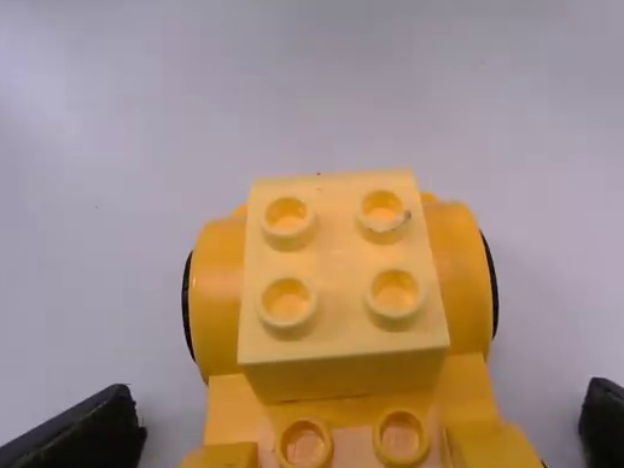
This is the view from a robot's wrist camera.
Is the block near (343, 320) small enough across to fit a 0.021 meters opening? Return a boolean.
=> False
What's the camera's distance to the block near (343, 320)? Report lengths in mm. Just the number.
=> 73
